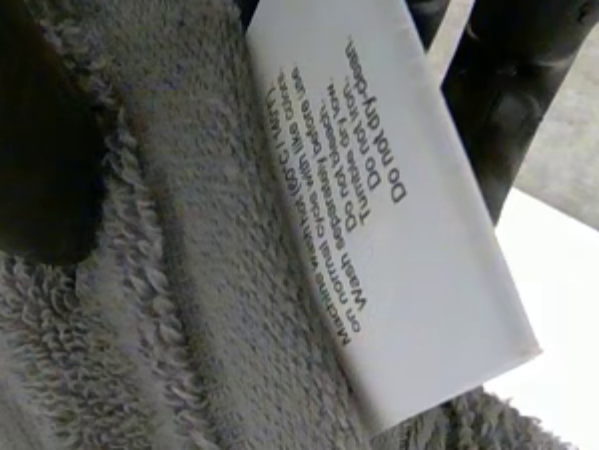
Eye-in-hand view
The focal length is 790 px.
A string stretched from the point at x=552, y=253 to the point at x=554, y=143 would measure 9.2 centimetres.
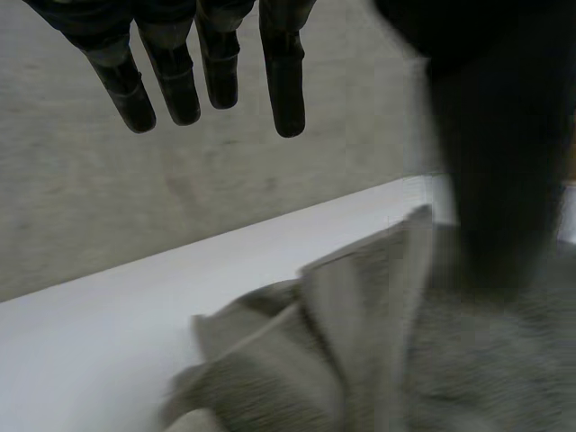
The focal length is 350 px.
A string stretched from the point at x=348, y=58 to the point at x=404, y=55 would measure 19.2 centimetres.
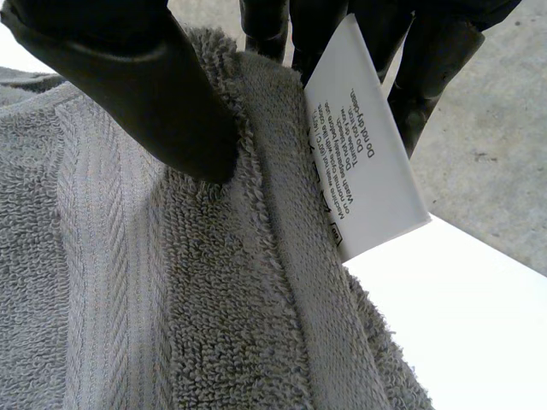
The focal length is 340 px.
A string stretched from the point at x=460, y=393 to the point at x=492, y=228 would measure 28.7 centimetres.
